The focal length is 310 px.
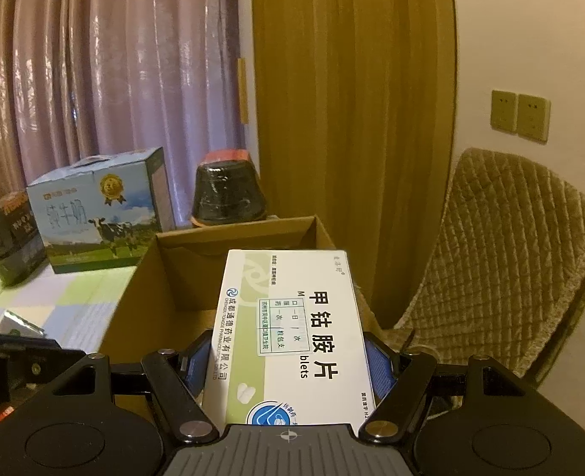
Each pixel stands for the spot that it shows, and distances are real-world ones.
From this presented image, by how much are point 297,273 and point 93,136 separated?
1.52 m

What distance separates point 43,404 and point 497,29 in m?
0.82

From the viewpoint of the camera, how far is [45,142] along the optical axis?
116.9 cm

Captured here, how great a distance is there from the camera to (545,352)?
0.43 metres

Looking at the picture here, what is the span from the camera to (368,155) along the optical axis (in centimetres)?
71.2

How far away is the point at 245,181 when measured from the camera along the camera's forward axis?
1.606ft

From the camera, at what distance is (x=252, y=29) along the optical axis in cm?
54.9

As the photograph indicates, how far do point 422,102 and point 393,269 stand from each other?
1.515ft

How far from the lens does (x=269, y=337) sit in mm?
120

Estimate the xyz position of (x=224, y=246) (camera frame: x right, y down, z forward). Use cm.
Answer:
(-8.4, 1.0, 38.9)

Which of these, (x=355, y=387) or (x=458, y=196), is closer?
(x=355, y=387)

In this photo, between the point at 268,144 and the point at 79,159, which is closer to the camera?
the point at 268,144

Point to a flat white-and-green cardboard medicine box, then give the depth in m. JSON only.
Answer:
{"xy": [289, 333], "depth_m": 0.122}

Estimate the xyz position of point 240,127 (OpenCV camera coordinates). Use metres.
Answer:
(-0.230, -0.500, 1.356)

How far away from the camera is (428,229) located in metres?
0.83

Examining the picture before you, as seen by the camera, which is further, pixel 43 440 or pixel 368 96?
pixel 368 96

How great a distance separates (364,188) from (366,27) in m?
0.39

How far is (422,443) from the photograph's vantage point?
4.8 centimetres
